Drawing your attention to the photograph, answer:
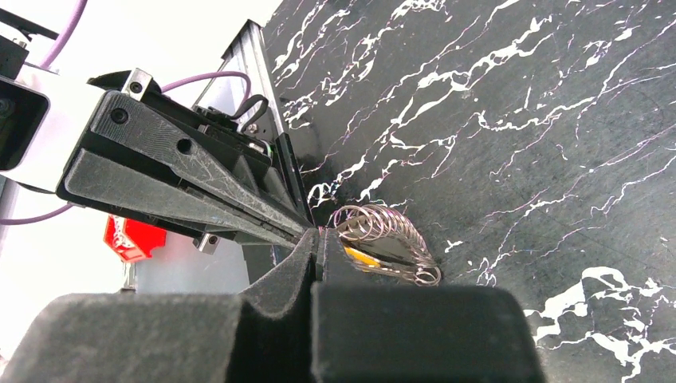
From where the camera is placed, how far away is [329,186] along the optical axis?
0.388 metres

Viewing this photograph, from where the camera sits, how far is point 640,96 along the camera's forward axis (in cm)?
21.5

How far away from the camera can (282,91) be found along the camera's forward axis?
0.504 metres

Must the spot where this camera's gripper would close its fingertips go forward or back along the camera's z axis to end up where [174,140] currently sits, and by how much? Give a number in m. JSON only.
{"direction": "forward", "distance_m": 0.022}

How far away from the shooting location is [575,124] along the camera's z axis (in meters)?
0.237

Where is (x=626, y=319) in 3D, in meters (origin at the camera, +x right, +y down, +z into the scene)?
(0.164, 0.071, 0.195)

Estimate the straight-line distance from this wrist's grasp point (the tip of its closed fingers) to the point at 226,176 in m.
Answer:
0.060

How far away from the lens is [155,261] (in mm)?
672

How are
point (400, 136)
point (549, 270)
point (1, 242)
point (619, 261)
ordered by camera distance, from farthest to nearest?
point (1, 242) > point (400, 136) > point (549, 270) > point (619, 261)

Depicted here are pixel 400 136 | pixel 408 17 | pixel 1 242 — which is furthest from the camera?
pixel 1 242

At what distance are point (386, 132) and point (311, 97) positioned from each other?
0.482ft

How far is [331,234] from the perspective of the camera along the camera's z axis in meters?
0.133

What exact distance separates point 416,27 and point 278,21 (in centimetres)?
30.0

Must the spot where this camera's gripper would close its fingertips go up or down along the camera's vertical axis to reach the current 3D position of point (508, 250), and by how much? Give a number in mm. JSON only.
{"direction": "down", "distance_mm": 22}

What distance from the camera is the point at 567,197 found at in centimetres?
22.9

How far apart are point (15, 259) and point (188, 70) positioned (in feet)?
4.976

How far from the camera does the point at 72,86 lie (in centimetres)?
16.8

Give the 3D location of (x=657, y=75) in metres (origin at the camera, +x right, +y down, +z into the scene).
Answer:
(0.198, -0.074, 0.213)

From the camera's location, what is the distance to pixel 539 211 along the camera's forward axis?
0.783 feet

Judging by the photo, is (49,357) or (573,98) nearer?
(49,357)

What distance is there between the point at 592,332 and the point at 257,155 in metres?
0.233

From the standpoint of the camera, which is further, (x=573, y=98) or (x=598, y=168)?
(x=573, y=98)

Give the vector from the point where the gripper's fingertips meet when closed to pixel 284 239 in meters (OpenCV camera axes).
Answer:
(-0.019, 0.004, 0.022)

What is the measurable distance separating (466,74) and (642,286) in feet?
0.661

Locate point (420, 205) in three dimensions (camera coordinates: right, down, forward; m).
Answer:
(0.072, 0.009, 0.304)

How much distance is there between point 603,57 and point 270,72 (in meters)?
0.434

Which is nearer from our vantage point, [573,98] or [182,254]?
[573,98]
